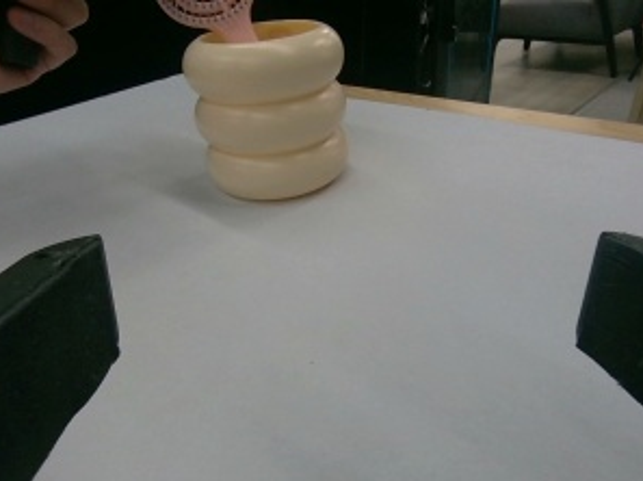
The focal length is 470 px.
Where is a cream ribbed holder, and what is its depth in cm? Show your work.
Location: (271, 105)
Opposite edges: (198, 126), (342, 96)
Size in pixels = √((342 - 198)² + (126 - 96)²) = 147 px
Actual size ≈ 9.4 cm
Distance = focal length · actual size / size in pixels = 470 · 9.4 / 147 = 30.1 cm
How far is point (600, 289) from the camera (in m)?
0.076
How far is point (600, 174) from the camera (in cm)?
30.9
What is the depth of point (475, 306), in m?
0.213
